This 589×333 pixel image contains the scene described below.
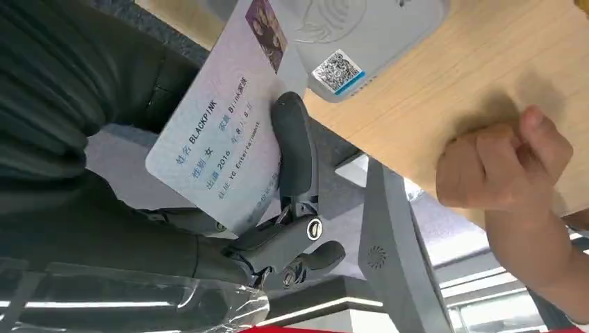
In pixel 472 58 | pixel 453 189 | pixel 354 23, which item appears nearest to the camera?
pixel 354 23

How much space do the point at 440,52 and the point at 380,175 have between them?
109.5cm

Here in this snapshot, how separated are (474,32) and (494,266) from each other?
3.09 metres

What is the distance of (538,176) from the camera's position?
9.89 inches

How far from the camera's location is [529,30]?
0.650ft

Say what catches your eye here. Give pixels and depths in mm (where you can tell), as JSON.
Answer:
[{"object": "sensor", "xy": [346, 31], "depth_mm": 162}, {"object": "pale printed card", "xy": [221, 135]}, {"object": "fist", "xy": [499, 163], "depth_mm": 248}]

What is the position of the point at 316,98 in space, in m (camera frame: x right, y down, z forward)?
(0.017, -0.054, 0.232)

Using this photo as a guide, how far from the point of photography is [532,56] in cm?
21.5

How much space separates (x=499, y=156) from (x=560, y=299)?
374 mm

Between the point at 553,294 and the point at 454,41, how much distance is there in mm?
464

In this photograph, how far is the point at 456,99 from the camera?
246 mm

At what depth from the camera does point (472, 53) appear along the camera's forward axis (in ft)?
0.69

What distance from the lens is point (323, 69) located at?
0.590 feet

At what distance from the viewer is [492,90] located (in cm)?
24.1

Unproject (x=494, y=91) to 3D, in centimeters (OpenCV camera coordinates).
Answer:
(16.2, -6.3, 24.2)

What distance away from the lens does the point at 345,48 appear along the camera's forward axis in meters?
0.17

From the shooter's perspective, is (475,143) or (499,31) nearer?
(499,31)

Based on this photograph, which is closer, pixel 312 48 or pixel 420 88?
pixel 312 48
